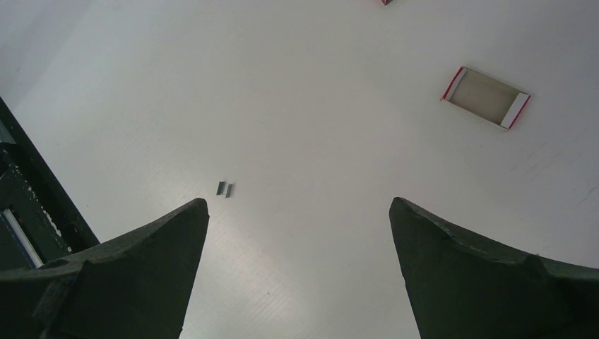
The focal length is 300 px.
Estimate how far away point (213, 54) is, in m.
0.37
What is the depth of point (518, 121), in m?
0.29
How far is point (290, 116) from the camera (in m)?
0.34
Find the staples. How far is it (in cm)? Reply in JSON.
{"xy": [226, 188], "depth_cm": 35.5}
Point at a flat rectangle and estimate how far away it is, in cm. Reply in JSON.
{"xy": [486, 97], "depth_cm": 29.5}
